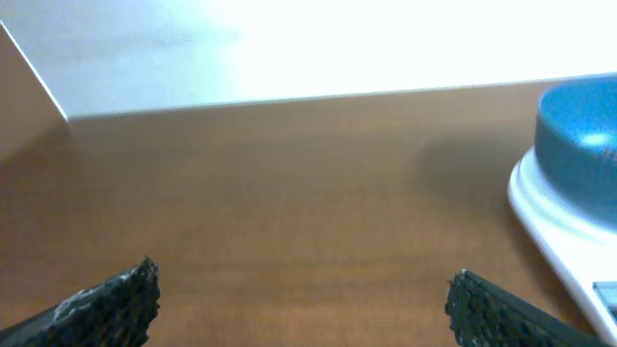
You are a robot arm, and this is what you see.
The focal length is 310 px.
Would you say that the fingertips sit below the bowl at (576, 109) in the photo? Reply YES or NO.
YES
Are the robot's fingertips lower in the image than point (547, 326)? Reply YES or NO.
NO
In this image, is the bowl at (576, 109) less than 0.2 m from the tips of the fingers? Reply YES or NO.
NO
